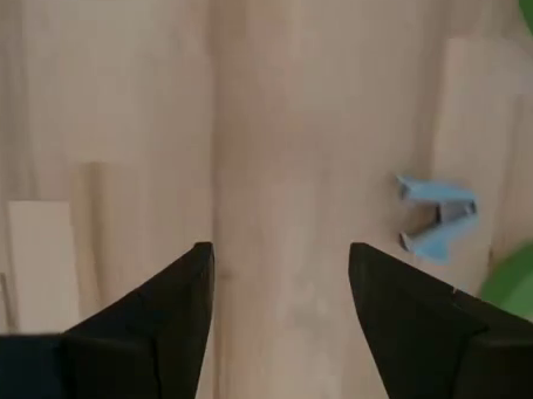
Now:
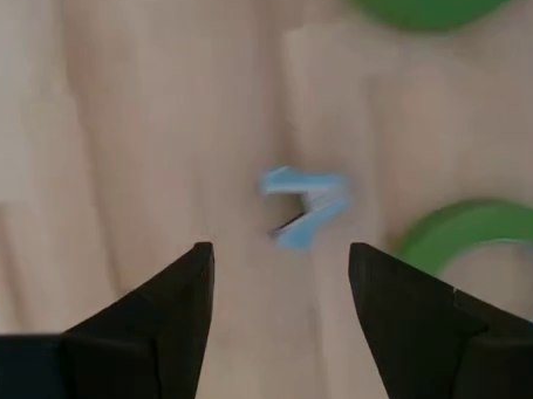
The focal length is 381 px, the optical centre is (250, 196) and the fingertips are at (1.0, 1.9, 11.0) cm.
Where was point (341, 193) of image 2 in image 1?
[471, 208]
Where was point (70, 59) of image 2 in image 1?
[215, 18]
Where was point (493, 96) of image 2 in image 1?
out of view
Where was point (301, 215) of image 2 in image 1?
[432, 226]
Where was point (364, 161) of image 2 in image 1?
[492, 178]
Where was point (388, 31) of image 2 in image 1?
out of view
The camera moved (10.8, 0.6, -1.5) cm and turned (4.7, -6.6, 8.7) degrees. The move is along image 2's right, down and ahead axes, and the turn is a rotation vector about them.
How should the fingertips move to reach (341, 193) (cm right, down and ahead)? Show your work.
In image 1: (471, 208)
Lens distortion: small
Without the rotation = (471, 208) rotated by (-4.7, 6.6, -8.7) degrees = (536, 202)
Shift in x = 536 - 341 = 195 px
Pixels from centre = 536 - 250 = 286 px
Depth = (focal length * move right - pixels from centre * move ahead) / shift = (381 * 10.8 - 286 * (-1.5)) / 195 = (4114.8 - (-429)) / 195 = 4543.8 / 195 = 23.3 cm
Right of the camera = (x - centre x) * depth / focal length = (341 - 250) * 23.3 / 381 = 5.6 cm
Down from the camera = (y - centre y) * depth / focal length = (193 - 196) * 23.3 / 381 = -0.2 cm
From the fingertips = (right, down, depth) - fingertips = (5.6, -0.2, 23.3) - (1.0, 1.9, 11.0) = (4.6, -2.1, 12.3) cm
Would closing now pinch that exact spot? no
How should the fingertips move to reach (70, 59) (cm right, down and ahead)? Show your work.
In image 1: (215, 18)
Lens distortion: small
Without the rotation = (215, 18) rotated by (-4.7, 6.6, -8.7) degrees = (236, 60)
Shift in x = 236 - 70 = 166 px
Pixels from centre = 236 - 250 = -14 px
Depth = (focal length * move right - pixels from centre * move ahead) / shift = (381 * 10.8 - (-14) * (-1.5)) / 166 = (4114.8 - 21) / 166 = 4093.8 / 166 = 24.7 cm
Right of the camera ≈ -11.7 cm
Down from the camera ≈ -9.0 cm
From the fingertips = (right, down, depth) - fingertips = (-11.7, -9.0, 24.7) - (1.0, 1.9, 11.0) = (-12.7, -10.9, 13.7) cm
Would closing now pinch that exact spot? no
